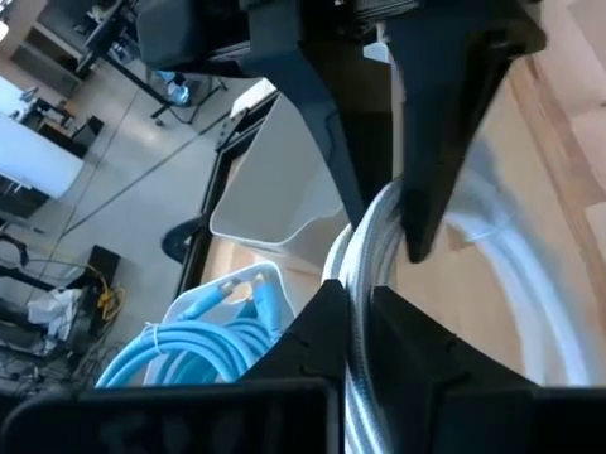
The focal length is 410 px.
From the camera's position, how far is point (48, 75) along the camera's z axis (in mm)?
4898

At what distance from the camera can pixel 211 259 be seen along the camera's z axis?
0.52 m

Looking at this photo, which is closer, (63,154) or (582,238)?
(582,238)

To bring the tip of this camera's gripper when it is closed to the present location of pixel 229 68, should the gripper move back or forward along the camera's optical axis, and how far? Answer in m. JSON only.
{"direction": "forward", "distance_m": 0.072}

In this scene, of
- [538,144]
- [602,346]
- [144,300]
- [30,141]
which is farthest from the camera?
[30,141]

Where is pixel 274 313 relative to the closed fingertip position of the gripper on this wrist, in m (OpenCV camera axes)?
(-0.035, 0.039, 0.171)

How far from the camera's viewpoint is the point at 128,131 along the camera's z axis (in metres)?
5.08

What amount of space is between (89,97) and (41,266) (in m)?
3.08

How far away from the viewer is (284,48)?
0.13 meters

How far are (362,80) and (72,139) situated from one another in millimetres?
6267

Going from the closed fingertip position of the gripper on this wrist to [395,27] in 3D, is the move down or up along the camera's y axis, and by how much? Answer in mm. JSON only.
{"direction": "up", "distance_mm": 71}

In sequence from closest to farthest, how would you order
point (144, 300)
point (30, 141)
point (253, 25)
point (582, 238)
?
point (253, 25)
point (582, 238)
point (144, 300)
point (30, 141)

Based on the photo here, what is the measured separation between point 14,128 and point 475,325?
576.3cm

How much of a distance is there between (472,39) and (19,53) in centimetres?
590.6

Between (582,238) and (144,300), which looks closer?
(582,238)

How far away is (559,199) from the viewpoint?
249mm

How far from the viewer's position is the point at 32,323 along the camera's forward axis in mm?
3020

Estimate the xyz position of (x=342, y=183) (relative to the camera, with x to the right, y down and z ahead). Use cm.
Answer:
(1.4, -1.5, 14.2)

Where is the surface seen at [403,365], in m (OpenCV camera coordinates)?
(0.018, 0.025, 0.073)

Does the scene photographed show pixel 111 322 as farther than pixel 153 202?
No

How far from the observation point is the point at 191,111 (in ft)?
12.80

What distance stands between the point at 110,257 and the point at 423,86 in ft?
11.44

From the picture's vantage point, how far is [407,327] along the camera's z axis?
7.8 cm

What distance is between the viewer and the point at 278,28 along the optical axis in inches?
5.14

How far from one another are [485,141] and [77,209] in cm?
533.5

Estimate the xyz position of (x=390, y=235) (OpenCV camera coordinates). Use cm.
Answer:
(2.7, 0.3, 12.4)

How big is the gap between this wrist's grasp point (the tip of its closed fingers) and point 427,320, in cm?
2.9
